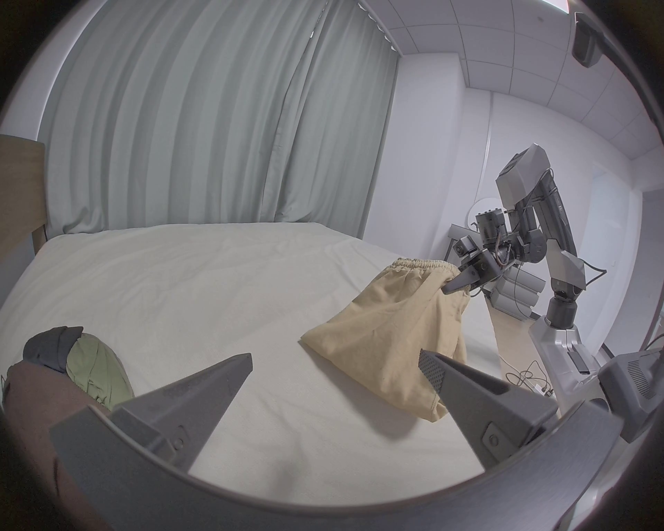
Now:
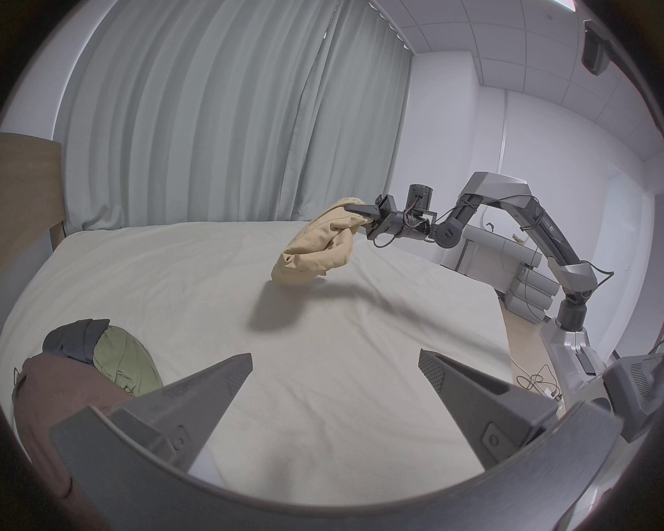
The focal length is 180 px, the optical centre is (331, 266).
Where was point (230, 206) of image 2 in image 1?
[211, 208]
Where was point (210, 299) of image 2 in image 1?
[184, 304]
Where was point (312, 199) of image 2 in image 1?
[295, 200]
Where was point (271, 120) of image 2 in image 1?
[254, 120]
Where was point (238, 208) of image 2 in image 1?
[219, 210]
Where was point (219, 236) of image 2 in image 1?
[198, 238]
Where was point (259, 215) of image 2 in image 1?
[241, 216]
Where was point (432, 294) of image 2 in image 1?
hidden
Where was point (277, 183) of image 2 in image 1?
[260, 184]
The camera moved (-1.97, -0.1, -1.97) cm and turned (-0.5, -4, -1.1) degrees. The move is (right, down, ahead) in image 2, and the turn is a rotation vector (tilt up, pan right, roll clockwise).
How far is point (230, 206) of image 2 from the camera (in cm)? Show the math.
In image 1: (211, 208)
Lens distortion: too large to triangulate
Depth ≈ 102.9 cm
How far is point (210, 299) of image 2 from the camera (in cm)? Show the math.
In image 1: (184, 304)
Lens distortion: too large to triangulate
Depth ≈ 35.1 cm
